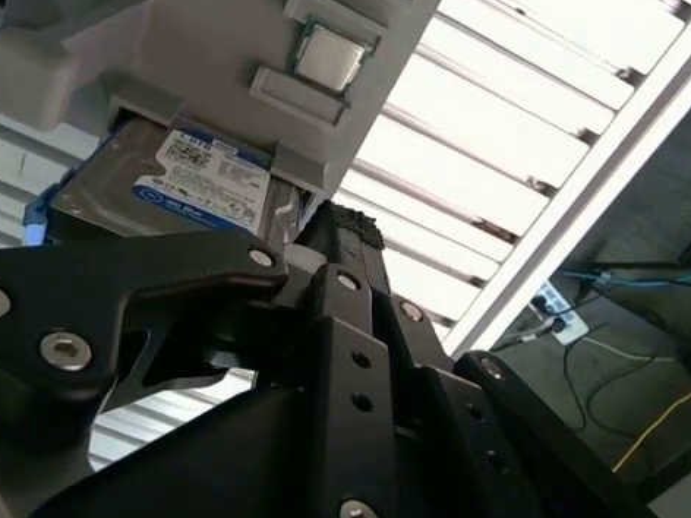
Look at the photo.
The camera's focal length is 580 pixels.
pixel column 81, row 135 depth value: 36.0cm
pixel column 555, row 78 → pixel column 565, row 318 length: 119.3cm
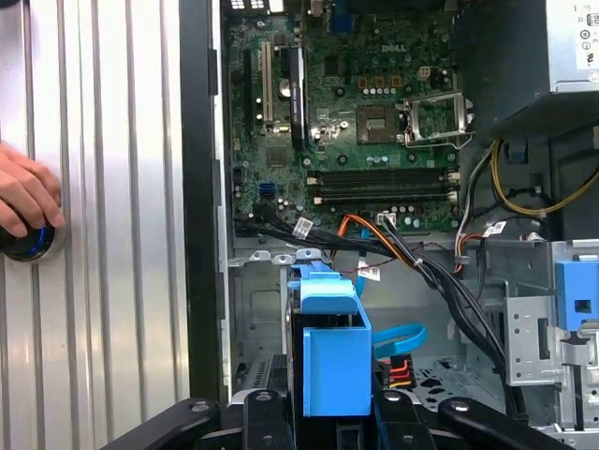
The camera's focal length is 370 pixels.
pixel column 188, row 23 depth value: 24.7cm
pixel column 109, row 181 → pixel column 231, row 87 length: 17.5cm
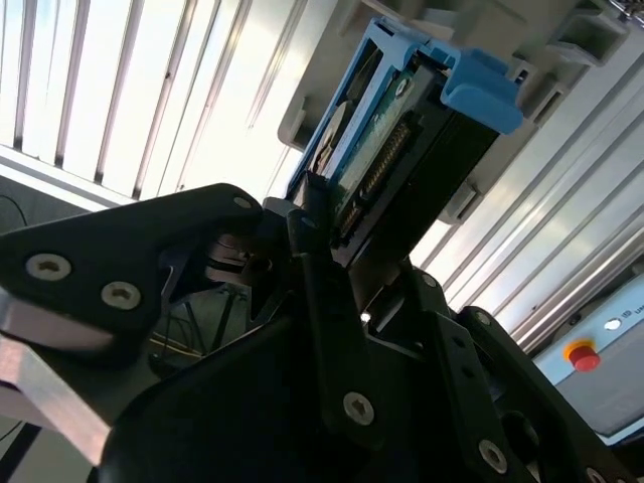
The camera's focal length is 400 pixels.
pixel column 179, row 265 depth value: 9.5cm
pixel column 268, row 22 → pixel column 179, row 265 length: 30.3cm
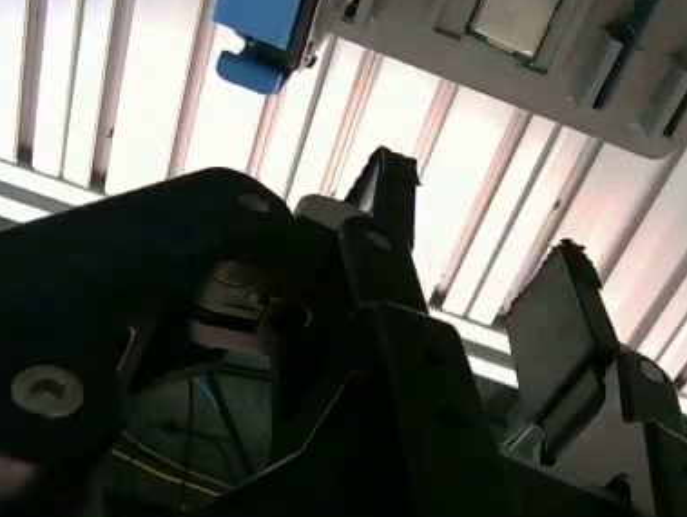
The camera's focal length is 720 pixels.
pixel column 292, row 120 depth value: 37.7cm
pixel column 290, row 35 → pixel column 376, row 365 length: 13.0cm
